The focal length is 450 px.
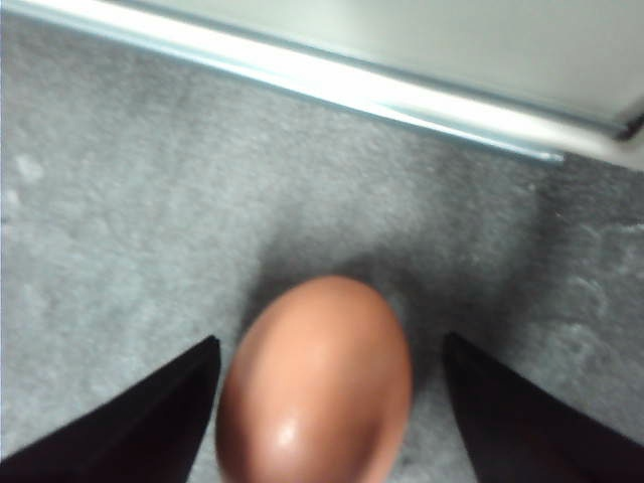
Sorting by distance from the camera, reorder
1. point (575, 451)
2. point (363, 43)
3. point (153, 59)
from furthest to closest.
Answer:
point (153, 59) → point (363, 43) → point (575, 451)

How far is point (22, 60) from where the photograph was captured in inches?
6.09

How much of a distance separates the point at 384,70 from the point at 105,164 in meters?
0.096

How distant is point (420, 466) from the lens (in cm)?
12.3

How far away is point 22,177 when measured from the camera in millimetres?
149

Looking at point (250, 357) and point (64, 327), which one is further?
point (64, 327)

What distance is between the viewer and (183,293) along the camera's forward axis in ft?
0.450

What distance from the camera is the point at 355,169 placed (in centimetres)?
13.5

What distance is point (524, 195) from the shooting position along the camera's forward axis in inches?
5.04

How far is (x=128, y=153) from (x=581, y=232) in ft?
0.449

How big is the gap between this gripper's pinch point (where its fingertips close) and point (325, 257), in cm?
2.7

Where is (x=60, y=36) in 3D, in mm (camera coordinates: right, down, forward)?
(-91, -69, 154)

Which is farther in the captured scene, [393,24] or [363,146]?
[363,146]

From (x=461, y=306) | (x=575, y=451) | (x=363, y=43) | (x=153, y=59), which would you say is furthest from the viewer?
(x=153, y=59)

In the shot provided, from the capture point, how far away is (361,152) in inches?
5.33

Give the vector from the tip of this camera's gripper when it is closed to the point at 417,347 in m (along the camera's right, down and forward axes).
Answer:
(0.023, 0.000, 0.003)

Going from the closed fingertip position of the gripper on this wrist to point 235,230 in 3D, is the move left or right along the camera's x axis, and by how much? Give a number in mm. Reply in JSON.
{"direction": "left", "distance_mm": 30}

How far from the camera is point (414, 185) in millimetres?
132

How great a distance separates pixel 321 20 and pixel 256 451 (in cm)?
8.6

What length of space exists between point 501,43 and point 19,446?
0.552 feet

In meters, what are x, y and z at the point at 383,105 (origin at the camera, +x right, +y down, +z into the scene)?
(0.013, -0.033, 0.110)

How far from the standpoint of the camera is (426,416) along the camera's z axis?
12.4 centimetres

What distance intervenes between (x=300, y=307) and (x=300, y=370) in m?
0.014

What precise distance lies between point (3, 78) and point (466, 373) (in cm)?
17.4

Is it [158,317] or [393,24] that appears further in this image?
[158,317]

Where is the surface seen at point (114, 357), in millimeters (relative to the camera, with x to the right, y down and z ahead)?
(-65, 36, 138)

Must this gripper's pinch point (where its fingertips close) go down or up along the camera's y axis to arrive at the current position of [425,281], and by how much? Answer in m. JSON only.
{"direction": "up", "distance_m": 0.018}
